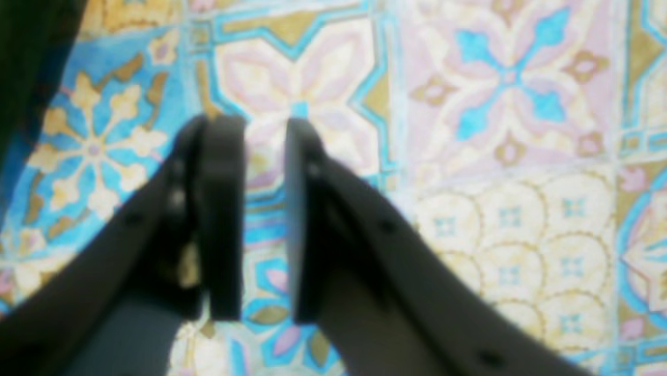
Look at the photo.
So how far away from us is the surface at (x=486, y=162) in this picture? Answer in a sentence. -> In this image, the depth of the surface at (x=486, y=162) is roughly 224 mm.
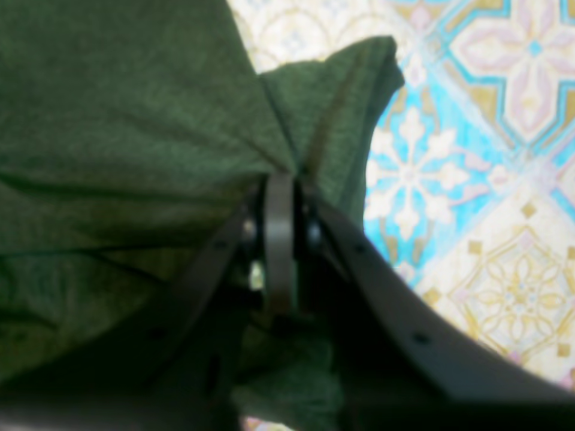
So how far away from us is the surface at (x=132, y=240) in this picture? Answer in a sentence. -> In this image, the depth of the surface at (x=132, y=240) is roughly 142 mm.
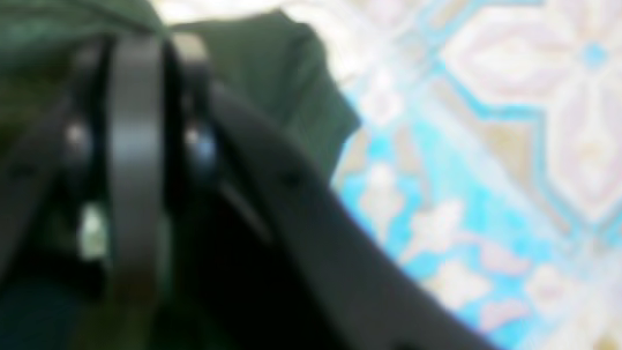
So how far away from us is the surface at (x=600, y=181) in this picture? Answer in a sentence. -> In this image, the depth of the surface at (x=600, y=181) is roughly 210 mm.
